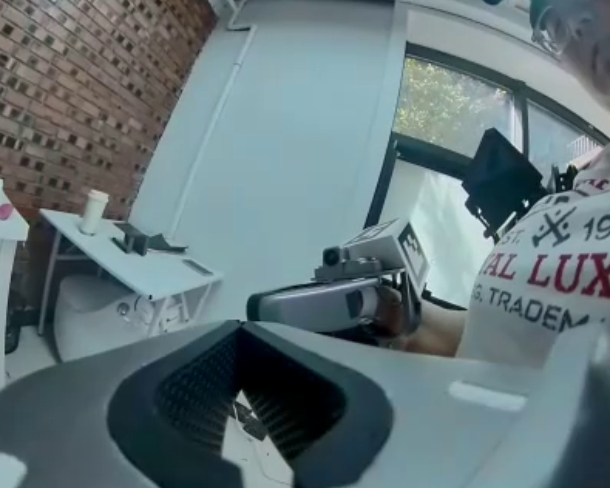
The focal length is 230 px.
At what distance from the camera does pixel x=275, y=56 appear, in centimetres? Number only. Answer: 158.6
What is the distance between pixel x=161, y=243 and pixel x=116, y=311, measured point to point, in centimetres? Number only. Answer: 47.1
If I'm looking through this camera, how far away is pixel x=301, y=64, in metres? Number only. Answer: 1.565
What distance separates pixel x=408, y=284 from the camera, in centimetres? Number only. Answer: 21.1
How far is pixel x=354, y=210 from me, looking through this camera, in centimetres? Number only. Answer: 147.6
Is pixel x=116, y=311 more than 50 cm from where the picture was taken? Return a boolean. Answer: true
